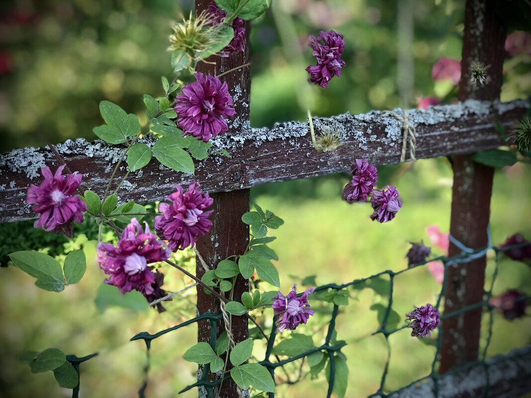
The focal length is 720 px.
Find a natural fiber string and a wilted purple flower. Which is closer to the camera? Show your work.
Natural fiber string: at (406, 133), depth ≈ 73.9 cm
Wilted purple flower: at (132, 259), depth ≈ 50.6 cm
Compare the depths: 50.6 < 73.9
Closer to the camera: wilted purple flower
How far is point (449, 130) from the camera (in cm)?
78.9
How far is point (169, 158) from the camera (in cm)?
58.3
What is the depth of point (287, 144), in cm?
66.8
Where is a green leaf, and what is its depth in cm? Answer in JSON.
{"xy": [40, 269], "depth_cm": 56.1}
